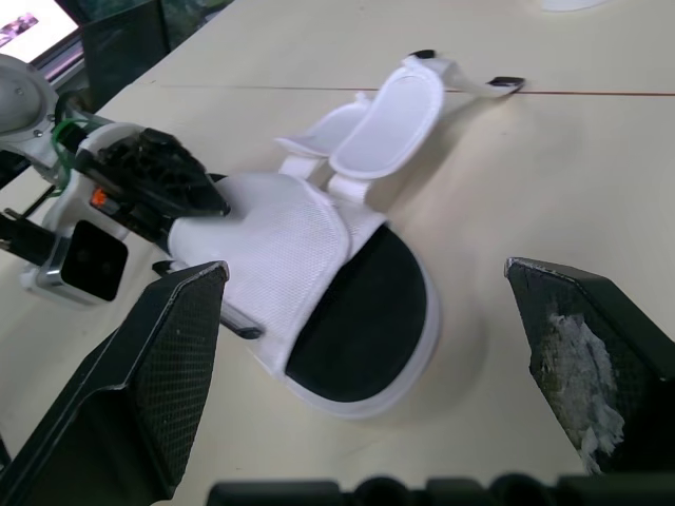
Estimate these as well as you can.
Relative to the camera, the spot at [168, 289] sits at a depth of 76 millimetres.
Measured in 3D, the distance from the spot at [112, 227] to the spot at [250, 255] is 106 millimetres.
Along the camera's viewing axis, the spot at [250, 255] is 213 millimetres out.
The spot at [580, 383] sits 72 millimetres from the camera.
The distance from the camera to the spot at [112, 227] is 256 millimetres.
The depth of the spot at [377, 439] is 177 millimetres.
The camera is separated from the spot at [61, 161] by 272 millimetres.
